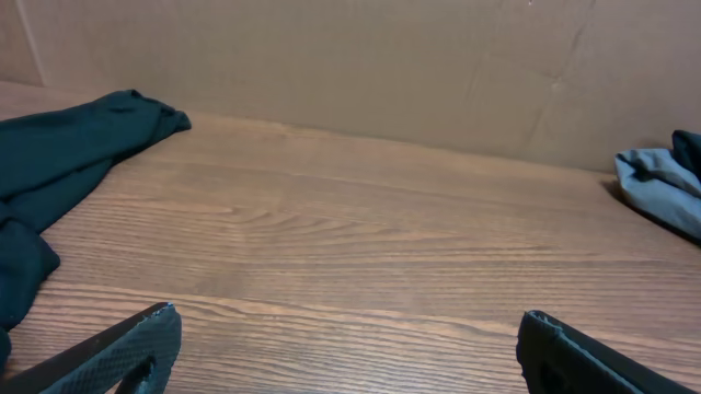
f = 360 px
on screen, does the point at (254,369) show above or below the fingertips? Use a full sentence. The point at (254,369) appears below the fingertips in the photo.
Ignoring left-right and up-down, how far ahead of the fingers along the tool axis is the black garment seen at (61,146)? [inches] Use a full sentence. Moving straight along its axis, the tool tip reaches the level of the black garment seen at (61,146) after 11.6in.
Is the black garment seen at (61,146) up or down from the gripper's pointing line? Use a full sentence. In the gripper's own frame, pointing straight at the black garment seen at (61,146) requires the gripper to move down.
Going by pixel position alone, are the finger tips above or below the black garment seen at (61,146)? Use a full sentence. In the picture, the finger tips are below the black garment seen at (61,146).
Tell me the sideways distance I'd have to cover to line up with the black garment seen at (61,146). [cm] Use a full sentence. The left/right displacement of the black garment seen at (61,146) relative to the tool tip is 31.2cm to the left.
